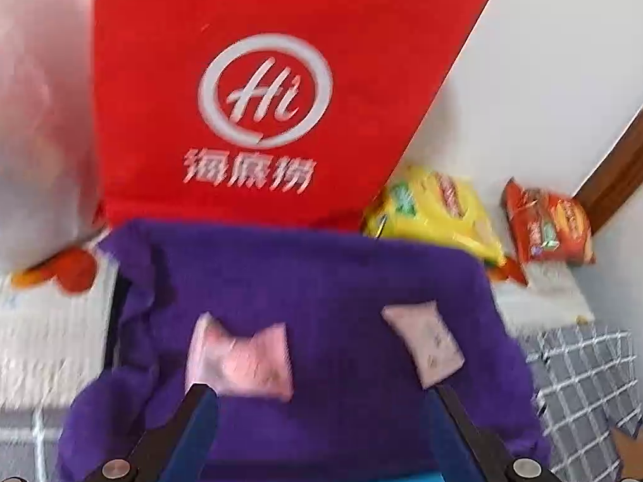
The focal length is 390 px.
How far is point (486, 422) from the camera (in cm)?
30.1
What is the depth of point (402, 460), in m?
0.259
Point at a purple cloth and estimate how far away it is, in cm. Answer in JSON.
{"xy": [350, 427], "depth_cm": 26.9}
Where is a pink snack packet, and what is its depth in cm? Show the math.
Location: (249, 367)
Endpoints: (188, 350), (290, 365)
Apparent size = sqrt((290 - 188)^2 + (365 - 350)^2) = 103 px
Real size ≈ 7.0 cm
Distance from the camera = focal length * real size / apparent size = 390 * 7.0 / 103 = 26.5 cm
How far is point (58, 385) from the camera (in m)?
0.222
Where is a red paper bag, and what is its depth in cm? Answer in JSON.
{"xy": [273, 59], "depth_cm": 20.3}
